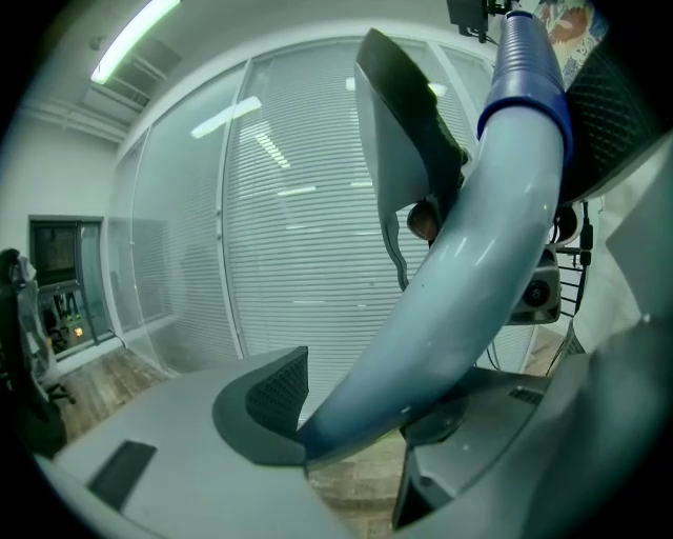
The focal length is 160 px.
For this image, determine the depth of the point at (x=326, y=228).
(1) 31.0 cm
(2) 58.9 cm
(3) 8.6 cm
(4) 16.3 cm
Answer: 2
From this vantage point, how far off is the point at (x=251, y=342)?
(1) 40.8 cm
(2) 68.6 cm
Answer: 2
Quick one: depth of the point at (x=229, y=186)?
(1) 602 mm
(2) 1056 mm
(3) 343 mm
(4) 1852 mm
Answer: 1
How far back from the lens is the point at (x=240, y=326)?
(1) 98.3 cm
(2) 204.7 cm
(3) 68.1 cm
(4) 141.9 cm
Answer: 3
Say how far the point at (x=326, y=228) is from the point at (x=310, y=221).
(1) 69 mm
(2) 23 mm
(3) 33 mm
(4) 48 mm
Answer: 1
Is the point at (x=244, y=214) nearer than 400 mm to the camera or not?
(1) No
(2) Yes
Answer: 1
